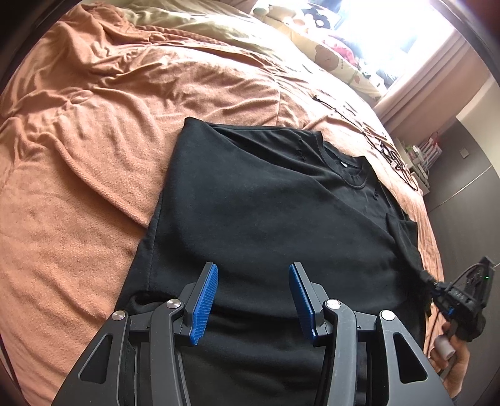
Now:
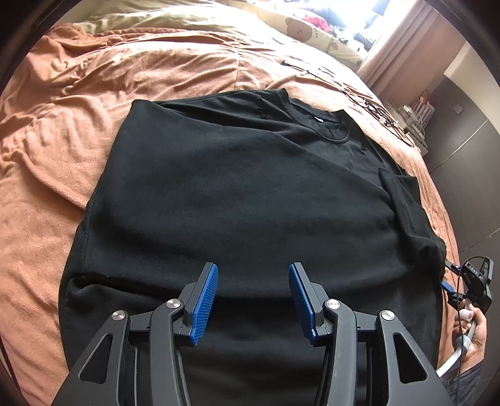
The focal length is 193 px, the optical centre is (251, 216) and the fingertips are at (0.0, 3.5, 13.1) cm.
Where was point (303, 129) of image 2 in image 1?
[333, 175]
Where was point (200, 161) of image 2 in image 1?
[257, 198]
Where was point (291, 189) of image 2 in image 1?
[323, 231]
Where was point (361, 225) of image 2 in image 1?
[370, 264]
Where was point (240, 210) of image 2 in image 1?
[289, 247]
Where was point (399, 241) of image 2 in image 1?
[396, 279]
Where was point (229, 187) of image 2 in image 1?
[280, 225]
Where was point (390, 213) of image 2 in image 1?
[392, 254]
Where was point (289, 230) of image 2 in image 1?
[321, 266]
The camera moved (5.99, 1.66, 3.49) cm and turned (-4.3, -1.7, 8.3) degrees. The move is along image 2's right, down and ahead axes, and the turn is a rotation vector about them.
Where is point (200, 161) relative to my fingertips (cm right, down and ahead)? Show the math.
Match in image 1: (257, 198)
Lens distortion: small
Without the rotation = (257, 198) rotated by (4.3, 1.7, -8.3) degrees = (259, 182)
Parallax in x = 259 - 200 = 59 px
Pixels from centre = 259 - 251 = 8 px
Depth = (focal length · move right - pixels from centre · move ahead) / parallax = (193 · 5.99 - 8 · 3.49) / 59 = (1156.07 - 27.92) / 59 = 1128.15 / 59 = 19.1 cm
Right of the camera ≈ -5.3 cm
Down from the camera ≈ -5.8 cm
Offset = (right, down, depth) - fingertips = (-5.3, -5.8, 19.1) - (0.0, 3.5, 13.1) = (-5.3, -9.3, 6.0) cm
Between the fingers? no
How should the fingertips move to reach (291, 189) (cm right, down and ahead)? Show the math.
Match in image 1: (323, 231)
Lens distortion: too large to triangulate
Estimated depth ≈ 20.4 cm
Right of the camera ≈ 4.4 cm
Down from the camera ≈ -2.9 cm
Offset = (right, down, depth) - fingertips = (4.4, -2.9, 20.4) - (0.0, 3.5, 13.1) = (4.4, -6.4, 7.3) cm
Between the fingers? no
